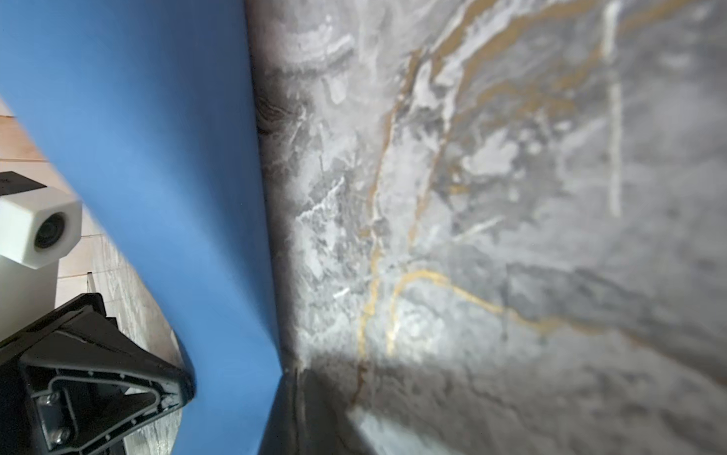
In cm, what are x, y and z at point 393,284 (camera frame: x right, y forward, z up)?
(0.6, 7.6, -1.1)

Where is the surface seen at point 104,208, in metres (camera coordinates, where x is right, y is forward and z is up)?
(-0.083, 0.093, 0.006)

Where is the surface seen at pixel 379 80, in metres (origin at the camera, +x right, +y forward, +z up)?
(0.003, 0.073, 0.031)

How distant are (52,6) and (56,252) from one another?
132 millimetres

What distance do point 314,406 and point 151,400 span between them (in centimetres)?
12.9

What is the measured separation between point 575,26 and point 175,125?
0.082 meters

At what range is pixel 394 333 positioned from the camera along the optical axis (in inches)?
3.04

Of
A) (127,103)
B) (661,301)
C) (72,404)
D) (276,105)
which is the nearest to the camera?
(661,301)

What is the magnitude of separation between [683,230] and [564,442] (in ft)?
0.106

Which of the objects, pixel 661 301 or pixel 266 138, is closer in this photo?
pixel 661 301

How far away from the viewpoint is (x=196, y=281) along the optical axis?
0.104 m

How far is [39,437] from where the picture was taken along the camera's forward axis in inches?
5.58

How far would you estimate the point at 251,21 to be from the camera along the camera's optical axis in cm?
10.6

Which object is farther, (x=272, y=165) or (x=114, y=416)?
(x=114, y=416)

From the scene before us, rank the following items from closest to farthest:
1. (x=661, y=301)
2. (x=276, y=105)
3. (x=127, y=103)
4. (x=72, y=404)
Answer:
(x=661, y=301), (x=127, y=103), (x=276, y=105), (x=72, y=404)

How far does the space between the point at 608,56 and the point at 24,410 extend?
0.779 feet

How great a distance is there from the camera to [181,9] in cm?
7.4

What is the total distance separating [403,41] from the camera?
0.068 metres

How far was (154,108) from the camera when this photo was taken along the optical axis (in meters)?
0.074

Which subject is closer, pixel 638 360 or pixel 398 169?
pixel 638 360

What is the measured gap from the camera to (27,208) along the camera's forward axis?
0.125 metres

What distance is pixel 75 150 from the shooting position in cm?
7.9

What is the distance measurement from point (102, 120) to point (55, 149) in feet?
0.082
